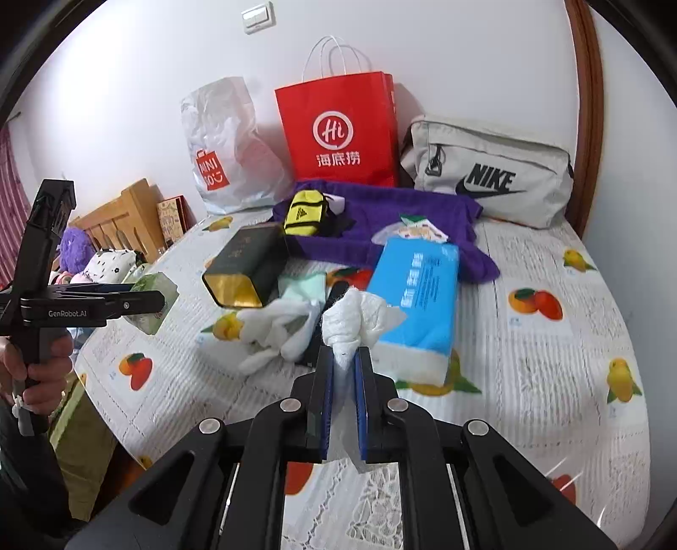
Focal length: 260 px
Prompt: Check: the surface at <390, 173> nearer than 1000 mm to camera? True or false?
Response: true

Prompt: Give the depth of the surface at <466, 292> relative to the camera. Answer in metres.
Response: 0.302 m

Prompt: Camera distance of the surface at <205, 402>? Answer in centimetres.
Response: 23.1 cm

